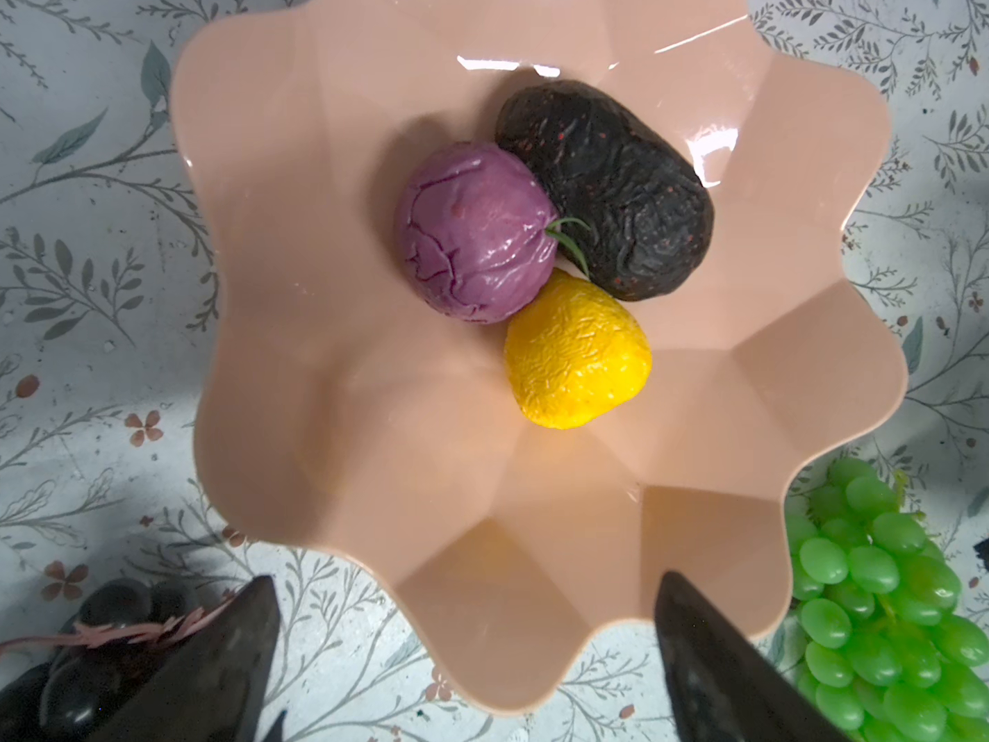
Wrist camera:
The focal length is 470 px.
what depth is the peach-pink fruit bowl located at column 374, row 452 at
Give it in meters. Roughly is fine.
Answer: I'd estimate 0.16 meters.
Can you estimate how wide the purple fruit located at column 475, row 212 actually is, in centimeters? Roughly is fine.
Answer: Best guess: 5 centimeters.
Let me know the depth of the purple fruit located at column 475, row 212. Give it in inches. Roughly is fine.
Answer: The camera is 6 inches from the purple fruit located at column 475, row 212.
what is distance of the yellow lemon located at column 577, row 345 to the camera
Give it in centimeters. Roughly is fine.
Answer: Looks like 16 centimeters.
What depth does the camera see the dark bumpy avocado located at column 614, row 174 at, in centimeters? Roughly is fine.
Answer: 16 centimeters from the camera.
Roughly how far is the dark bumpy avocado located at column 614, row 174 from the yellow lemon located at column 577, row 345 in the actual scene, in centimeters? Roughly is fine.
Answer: Estimated: 5 centimeters.
